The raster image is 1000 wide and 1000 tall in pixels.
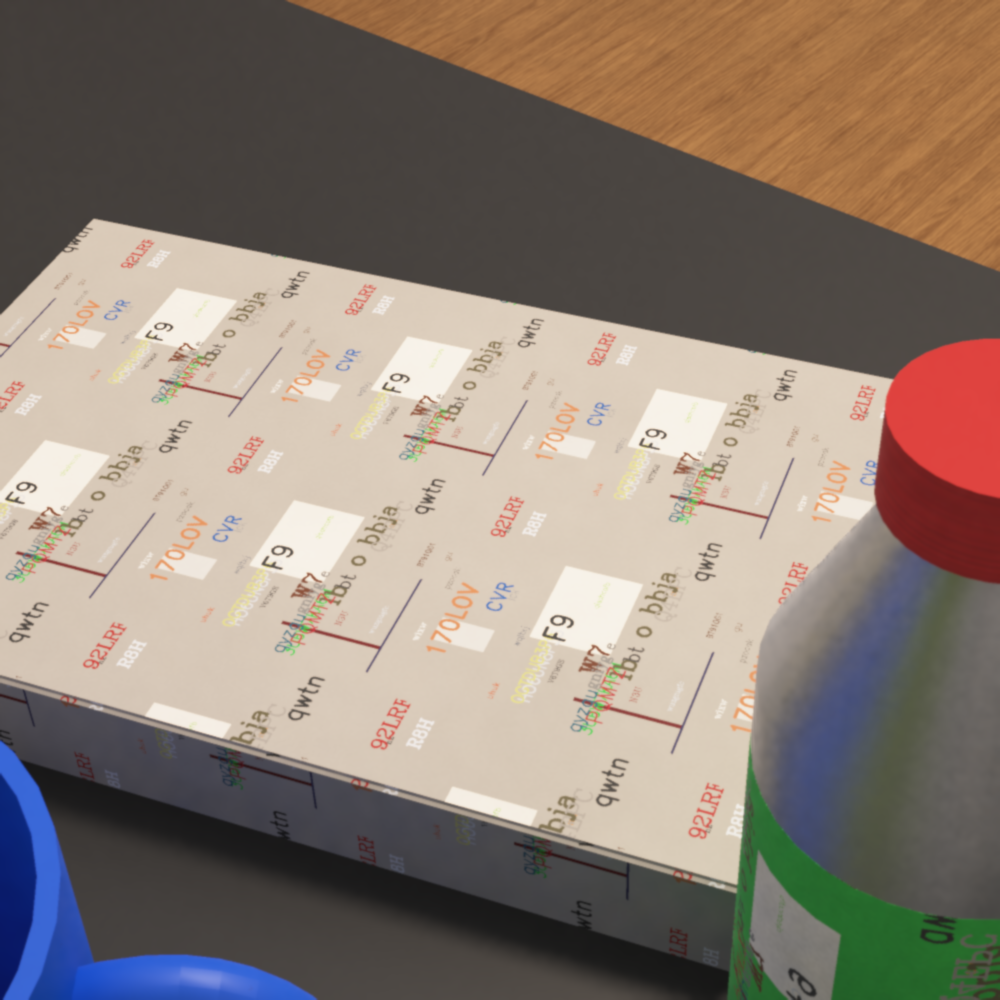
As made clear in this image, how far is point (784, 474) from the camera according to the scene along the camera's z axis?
0.405 metres

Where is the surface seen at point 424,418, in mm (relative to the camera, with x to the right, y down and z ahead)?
(-17, -18, 423)

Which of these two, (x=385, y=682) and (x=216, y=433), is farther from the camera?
(x=216, y=433)

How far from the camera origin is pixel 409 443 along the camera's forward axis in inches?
16.40

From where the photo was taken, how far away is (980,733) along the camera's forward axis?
0.228 metres

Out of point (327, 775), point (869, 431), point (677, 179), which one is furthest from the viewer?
point (677, 179)

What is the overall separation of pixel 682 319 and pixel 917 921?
10.42 inches

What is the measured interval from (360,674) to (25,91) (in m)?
0.299

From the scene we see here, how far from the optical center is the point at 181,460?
0.415m

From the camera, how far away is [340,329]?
44.9cm

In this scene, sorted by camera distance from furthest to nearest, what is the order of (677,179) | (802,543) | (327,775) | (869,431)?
(677,179) > (869,431) > (802,543) > (327,775)

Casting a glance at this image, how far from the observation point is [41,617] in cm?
37.9

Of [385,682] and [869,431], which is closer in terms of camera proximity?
[385,682]

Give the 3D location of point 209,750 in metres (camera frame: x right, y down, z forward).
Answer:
(-0.055, 0.047, 0.356)

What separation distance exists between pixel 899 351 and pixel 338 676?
18.6cm

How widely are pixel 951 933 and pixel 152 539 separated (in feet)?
0.676

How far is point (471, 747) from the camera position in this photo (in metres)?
0.350

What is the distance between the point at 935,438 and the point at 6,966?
6.95 inches

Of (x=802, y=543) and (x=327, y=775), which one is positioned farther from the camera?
(x=802, y=543)

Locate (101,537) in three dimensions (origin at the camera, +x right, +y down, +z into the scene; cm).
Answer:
(-8.3, 0.8, 39.7)

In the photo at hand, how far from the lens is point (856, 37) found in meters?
2.538

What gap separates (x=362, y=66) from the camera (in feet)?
1.944

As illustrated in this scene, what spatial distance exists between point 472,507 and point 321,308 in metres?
0.082
